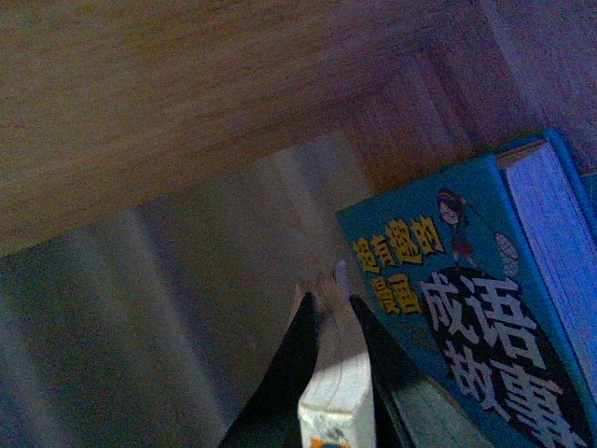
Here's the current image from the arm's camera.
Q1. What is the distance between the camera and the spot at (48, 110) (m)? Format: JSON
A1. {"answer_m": 0.110}

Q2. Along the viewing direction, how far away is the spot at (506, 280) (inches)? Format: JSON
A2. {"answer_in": 6.0}

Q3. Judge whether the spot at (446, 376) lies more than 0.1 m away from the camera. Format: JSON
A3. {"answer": true}

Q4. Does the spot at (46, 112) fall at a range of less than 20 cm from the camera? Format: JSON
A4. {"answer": true}

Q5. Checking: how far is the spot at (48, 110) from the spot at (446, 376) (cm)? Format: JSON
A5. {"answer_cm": 24.5}

